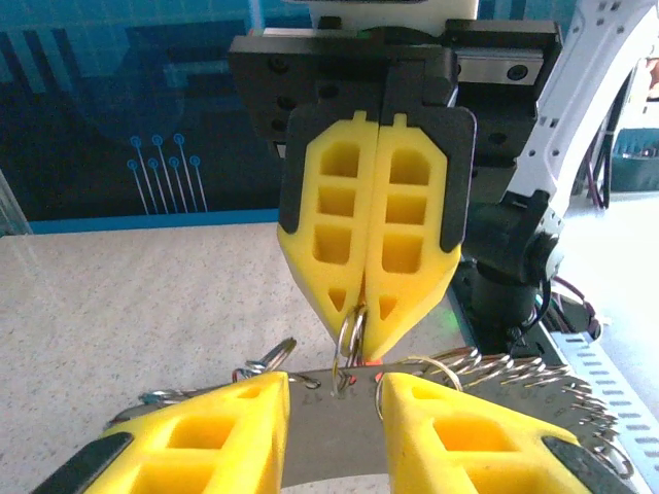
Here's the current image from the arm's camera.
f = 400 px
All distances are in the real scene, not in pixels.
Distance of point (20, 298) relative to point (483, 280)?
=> roughly 57.7 cm
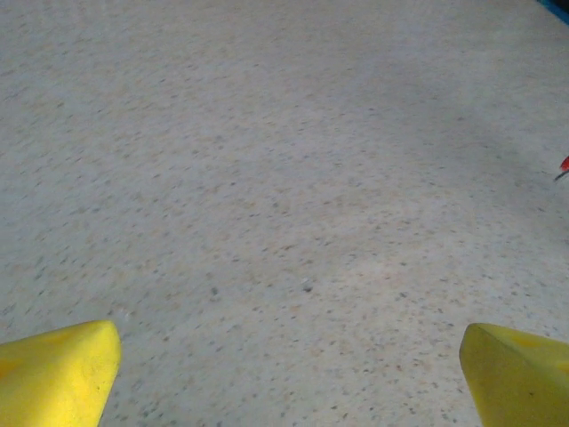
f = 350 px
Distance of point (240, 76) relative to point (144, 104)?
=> roughly 10.4 cm
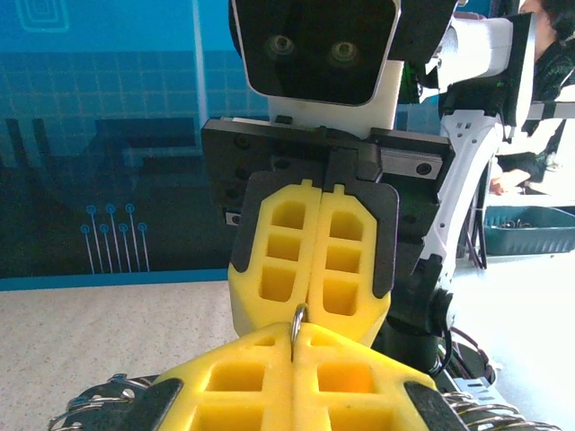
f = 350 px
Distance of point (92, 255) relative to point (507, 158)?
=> roughly 121.6 cm
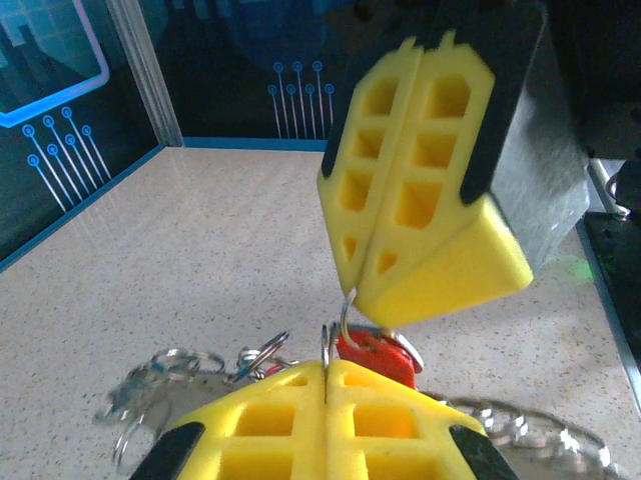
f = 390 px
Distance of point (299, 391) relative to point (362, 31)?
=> roughly 10.8 cm
